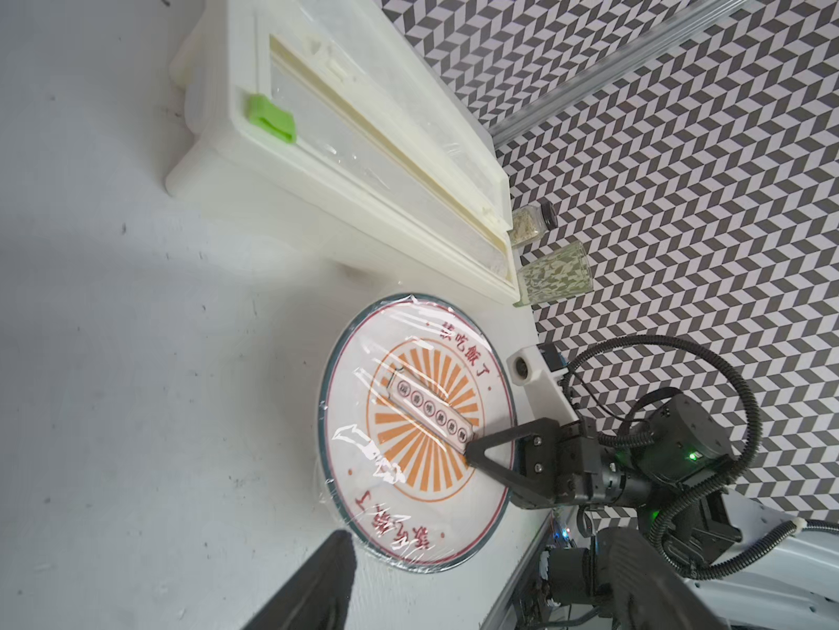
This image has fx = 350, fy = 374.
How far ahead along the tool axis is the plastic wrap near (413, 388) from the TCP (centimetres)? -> 15 cm
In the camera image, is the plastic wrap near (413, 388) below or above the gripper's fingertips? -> above
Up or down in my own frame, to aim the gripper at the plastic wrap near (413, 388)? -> down
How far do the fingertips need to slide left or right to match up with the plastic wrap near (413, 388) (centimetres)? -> 3 cm to the left
